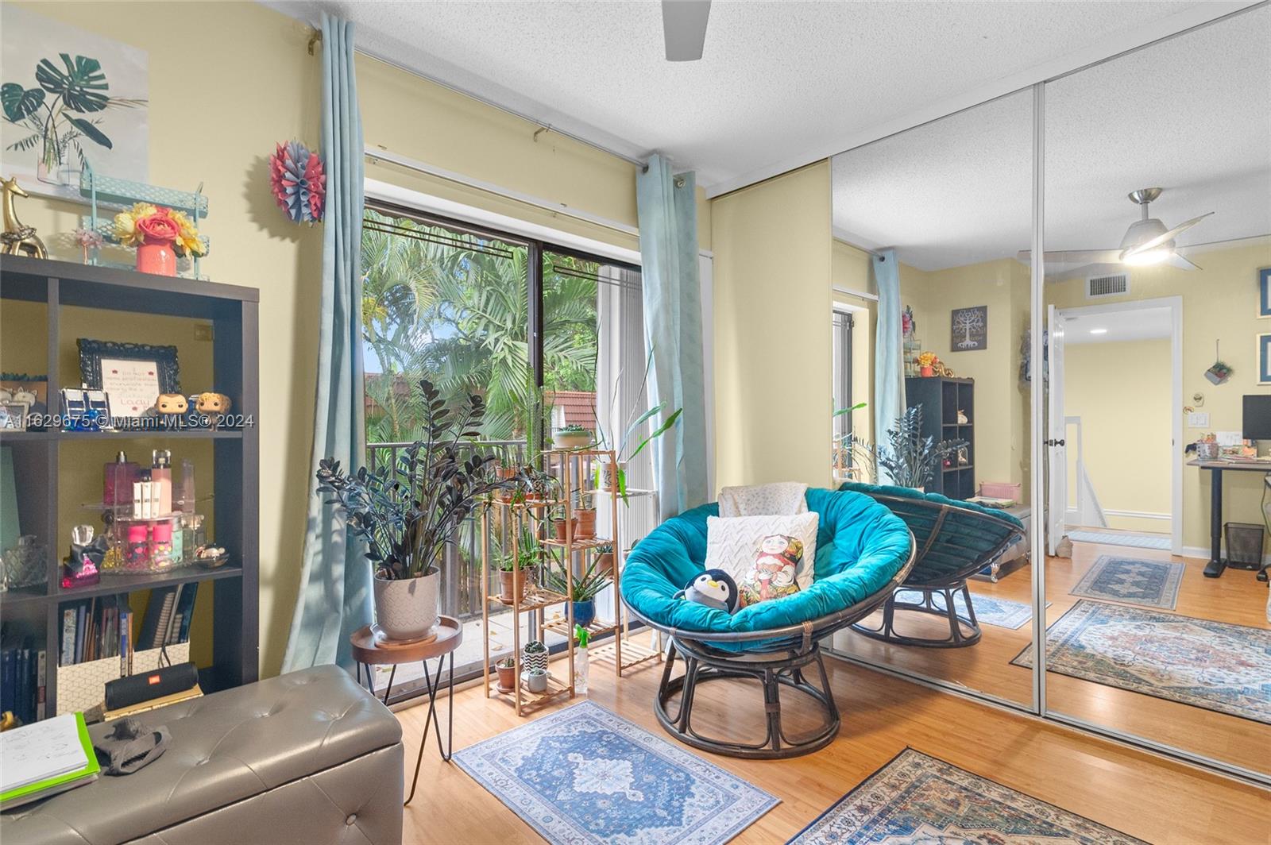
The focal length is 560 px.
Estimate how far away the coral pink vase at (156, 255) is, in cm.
148.2
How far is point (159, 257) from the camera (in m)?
1.438
